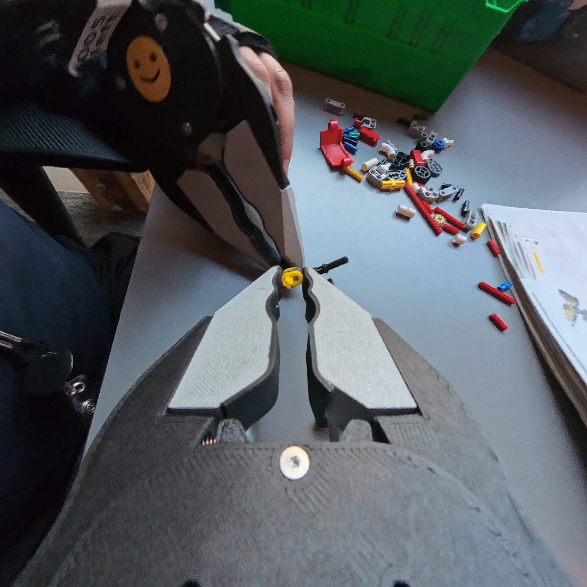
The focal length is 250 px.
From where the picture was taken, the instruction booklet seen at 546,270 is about 0.23 metres away.
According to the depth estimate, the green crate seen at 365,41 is 0.26 metres from the camera.
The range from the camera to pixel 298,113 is 0.27 metres.
